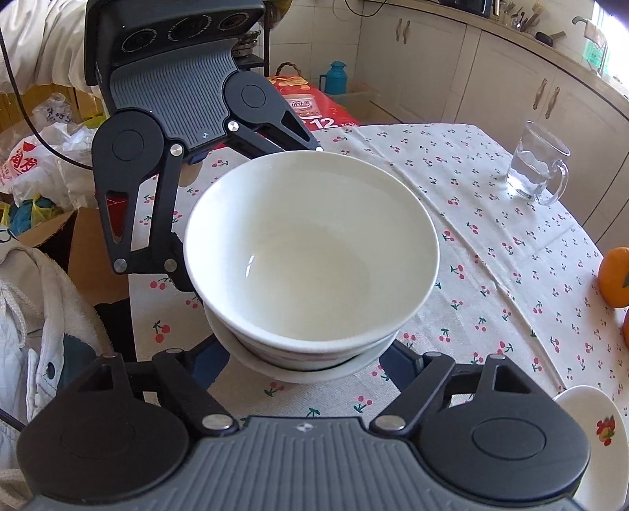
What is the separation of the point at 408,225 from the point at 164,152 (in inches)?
5.20

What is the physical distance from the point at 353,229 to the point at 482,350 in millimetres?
146

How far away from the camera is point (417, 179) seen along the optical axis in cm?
31.2

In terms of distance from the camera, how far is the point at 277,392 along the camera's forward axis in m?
0.168

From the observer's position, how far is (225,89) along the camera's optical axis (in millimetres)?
150

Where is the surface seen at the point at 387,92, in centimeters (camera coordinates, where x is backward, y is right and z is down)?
(-142.2, 47.8, -102.6)

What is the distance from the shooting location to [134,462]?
0.126 feet

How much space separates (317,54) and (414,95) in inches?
25.33

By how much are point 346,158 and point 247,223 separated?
0.196ft

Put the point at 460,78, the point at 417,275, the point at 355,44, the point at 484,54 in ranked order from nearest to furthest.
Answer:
the point at 417,275 → the point at 484,54 → the point at 460,78 → the point at 355,44

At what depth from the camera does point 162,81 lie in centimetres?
12.4

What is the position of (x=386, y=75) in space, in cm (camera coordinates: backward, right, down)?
(-136.5, 46.5, -111.5)

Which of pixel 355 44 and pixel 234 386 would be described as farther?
pixel 355 44

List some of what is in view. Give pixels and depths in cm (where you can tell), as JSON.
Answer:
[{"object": "glass mug", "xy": [536, 164]}, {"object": "cherry-print cloth", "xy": [511, 244], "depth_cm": 26.4}]

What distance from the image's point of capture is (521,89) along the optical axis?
2.366ft

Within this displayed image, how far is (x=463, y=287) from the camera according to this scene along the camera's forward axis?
0.742 ft

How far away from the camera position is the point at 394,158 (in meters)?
0.335

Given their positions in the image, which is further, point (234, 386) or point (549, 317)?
point (549, 317)
